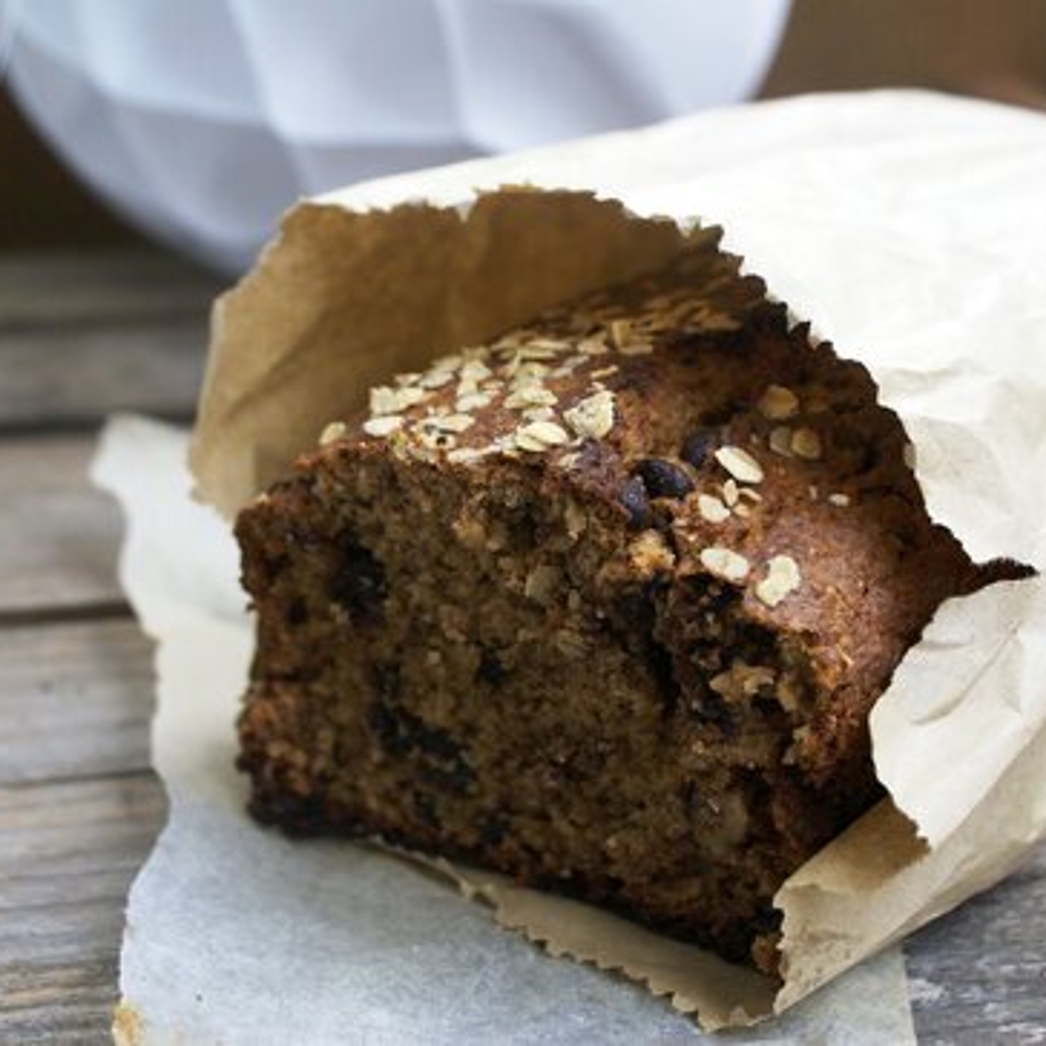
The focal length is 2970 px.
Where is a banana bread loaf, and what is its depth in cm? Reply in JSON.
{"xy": [599, 607], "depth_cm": 50.6}
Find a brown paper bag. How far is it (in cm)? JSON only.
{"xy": [987, 377], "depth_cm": 50.7}
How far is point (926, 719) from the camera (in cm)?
48.5
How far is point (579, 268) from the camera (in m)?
0.615
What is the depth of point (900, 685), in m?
0.483
